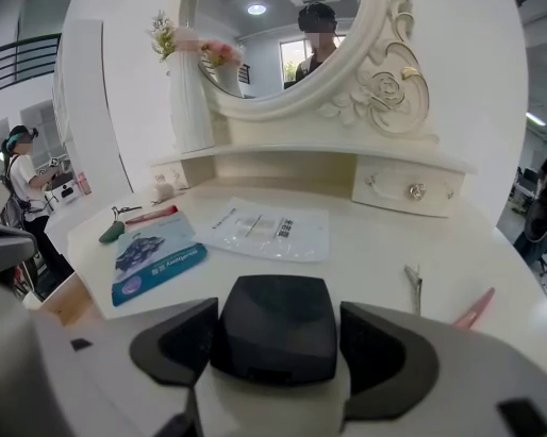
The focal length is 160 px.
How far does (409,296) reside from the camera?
0.314ft

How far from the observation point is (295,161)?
35.8 cm

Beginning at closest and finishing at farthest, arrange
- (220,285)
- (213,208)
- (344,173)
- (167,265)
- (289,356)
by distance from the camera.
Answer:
(289,356) → (220,285) → (167,265) → (213,208) → (344,173)

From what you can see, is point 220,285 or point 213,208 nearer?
point 220,285

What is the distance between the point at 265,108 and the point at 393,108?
10.08 inches

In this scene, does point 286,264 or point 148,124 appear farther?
point 148,124

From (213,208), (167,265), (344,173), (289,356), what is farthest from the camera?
(344,173)

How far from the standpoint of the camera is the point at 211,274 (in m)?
0.140

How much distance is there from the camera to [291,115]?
0.309m

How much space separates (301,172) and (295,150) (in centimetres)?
12.8

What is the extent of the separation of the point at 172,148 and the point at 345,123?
0.553 m

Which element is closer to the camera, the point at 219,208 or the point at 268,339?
the point at 268,339

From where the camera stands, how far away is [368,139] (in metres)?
0.272

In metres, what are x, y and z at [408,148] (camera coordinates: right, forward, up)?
(0.256, 0.240, 0.138)

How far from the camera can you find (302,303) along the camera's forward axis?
9.8cm

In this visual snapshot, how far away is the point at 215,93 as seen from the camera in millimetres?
332

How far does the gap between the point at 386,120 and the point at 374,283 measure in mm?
301

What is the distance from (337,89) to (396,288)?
340 millimetres

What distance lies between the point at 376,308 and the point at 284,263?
0.086m

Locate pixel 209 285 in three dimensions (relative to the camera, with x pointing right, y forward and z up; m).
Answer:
(-0.057, 0.130, -0.059)

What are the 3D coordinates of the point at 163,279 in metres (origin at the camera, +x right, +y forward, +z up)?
(-0.110, 0.136, -0.059)

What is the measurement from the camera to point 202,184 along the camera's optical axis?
1.357 ft

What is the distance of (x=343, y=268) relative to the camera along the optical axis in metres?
0.132
